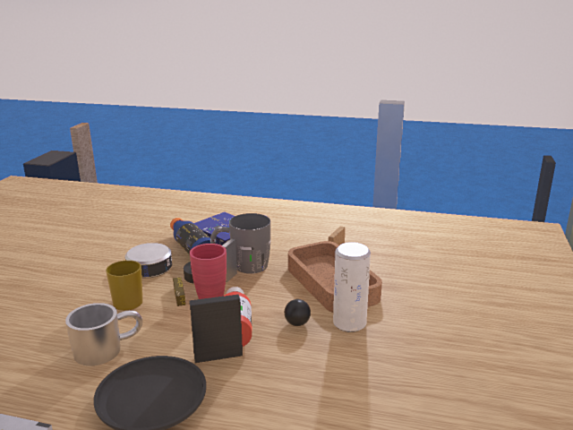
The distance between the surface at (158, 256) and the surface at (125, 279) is 5 inches.
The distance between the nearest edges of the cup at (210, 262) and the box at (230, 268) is 1 inch.
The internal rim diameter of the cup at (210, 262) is 2 inches.
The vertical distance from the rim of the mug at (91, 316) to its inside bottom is 2 inches.
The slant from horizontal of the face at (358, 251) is 1°.
